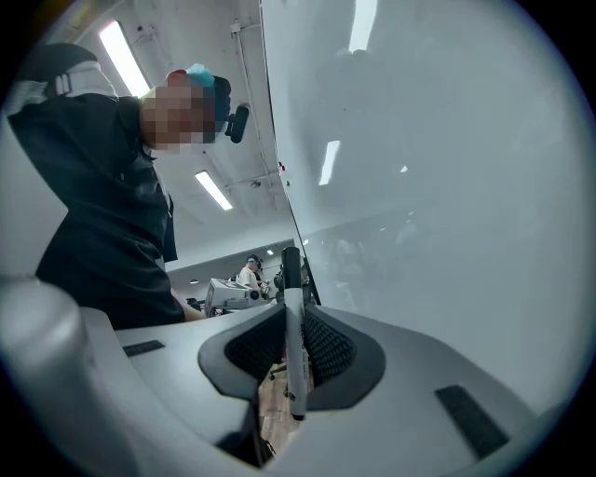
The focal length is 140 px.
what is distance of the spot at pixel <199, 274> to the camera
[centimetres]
The camera is 359.7 cm from the spot at pixel <199, 274>.

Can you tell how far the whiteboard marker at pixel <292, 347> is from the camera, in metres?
The depth is 0.097 m.

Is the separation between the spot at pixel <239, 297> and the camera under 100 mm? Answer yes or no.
No

